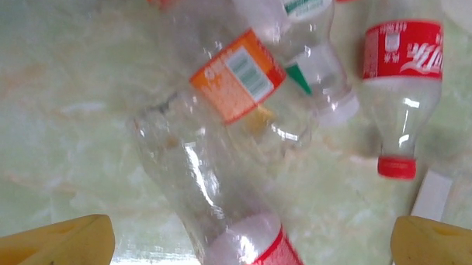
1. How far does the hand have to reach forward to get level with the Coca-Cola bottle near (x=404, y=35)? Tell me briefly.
The Coca-Cola bottle near (x=404, y=35): 17.0 cm.
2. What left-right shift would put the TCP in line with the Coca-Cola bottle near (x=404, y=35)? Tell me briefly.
Close to 11.7 cm right.
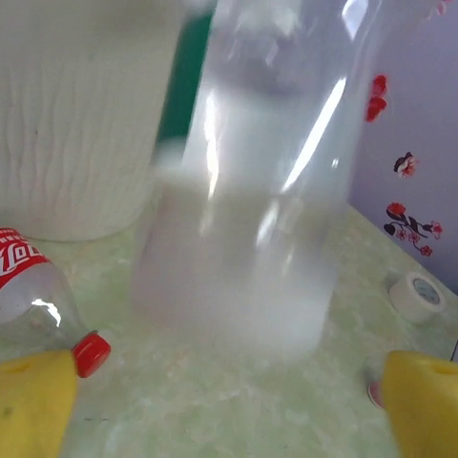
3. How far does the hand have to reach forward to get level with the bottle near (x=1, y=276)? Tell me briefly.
The bottle near (x=1, y=276): 14.4 cm.
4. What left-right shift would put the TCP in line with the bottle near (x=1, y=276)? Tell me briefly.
Close to 16.3 cm left.
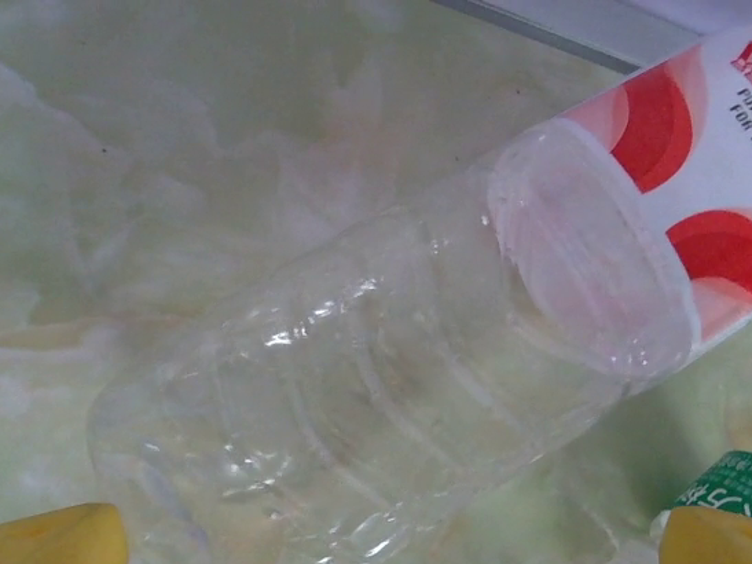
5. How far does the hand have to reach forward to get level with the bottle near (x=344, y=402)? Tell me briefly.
The bottle near (x=344, y=402): 5.2 cm.
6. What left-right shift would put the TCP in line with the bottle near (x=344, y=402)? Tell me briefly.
Close to 1.3 cm left.
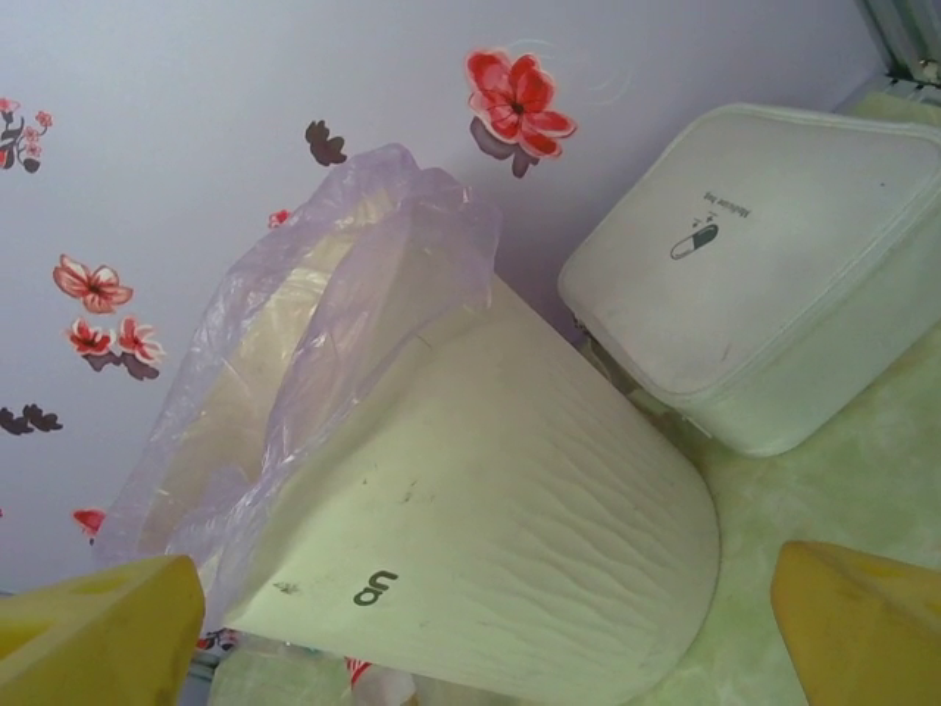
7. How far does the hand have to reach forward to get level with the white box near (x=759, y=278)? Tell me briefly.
The white box near (x=759, y=278): 28.8 cm.
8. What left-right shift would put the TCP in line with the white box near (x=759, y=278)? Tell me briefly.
Close to 18.3 cm right.
